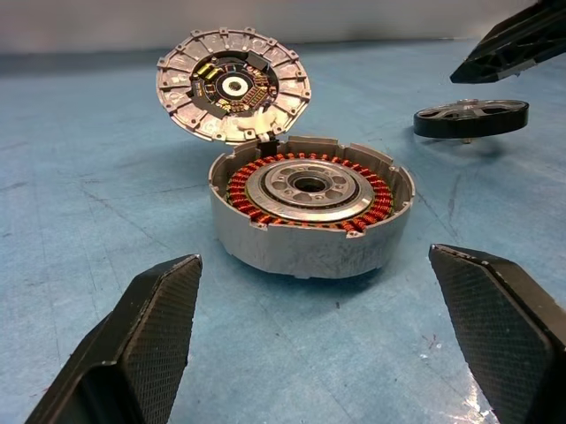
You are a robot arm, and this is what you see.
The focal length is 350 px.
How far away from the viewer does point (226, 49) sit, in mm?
Its depth is about 212 mm.
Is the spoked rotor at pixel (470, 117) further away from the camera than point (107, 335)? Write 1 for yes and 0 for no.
1
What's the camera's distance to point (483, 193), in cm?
About 22.2 cm from the camera.
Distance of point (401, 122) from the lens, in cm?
About 31.5 cm.
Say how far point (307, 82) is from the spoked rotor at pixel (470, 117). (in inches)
approx 4.8 in
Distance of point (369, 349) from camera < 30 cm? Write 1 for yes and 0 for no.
1
